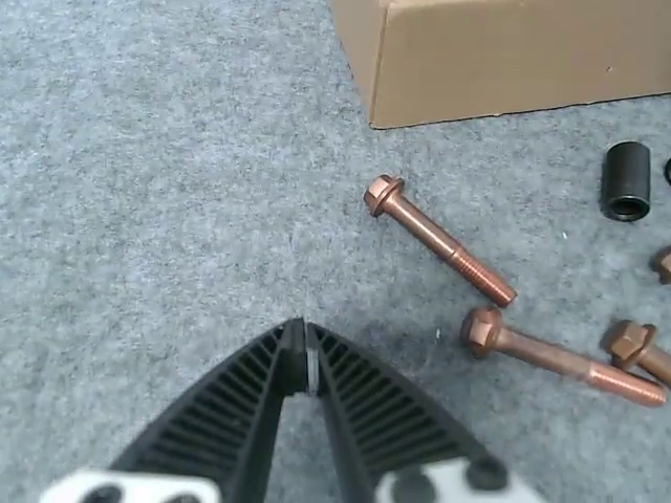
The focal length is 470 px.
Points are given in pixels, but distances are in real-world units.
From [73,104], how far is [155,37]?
0.06 metres

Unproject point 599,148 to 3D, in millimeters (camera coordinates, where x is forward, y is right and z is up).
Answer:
(239, 133, 52)

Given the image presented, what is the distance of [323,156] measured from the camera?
0.23 metres

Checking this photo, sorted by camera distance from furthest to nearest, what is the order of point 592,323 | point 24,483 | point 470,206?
point 470,206, point 592,323, point 24,483

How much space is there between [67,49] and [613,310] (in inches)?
11.79

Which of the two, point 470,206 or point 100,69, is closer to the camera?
point 470,206

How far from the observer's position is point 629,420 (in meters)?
0.17

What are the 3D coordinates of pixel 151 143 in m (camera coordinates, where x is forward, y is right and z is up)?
(0.229, -0.088, 0.052)

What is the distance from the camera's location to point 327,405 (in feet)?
0.35

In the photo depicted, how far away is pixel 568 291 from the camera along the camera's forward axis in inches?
7.85

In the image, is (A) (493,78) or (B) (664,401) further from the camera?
(A) (493,78)

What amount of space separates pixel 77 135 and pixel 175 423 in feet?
0.62

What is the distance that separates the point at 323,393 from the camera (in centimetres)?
11.0

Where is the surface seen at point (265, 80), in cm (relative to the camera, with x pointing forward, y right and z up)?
(25.3, -3.7, 9.1)

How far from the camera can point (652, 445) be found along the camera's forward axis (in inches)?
6.74

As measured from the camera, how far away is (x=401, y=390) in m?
0.10

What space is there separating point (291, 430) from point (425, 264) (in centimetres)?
8.6

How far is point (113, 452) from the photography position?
0.16 m

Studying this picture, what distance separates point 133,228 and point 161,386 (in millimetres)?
71

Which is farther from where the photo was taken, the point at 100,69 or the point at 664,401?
the point at 100,69

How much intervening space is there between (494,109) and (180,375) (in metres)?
0.19

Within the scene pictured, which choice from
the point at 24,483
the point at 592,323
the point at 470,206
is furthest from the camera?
the point at 470,206

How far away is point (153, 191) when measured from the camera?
21.5 centimetres
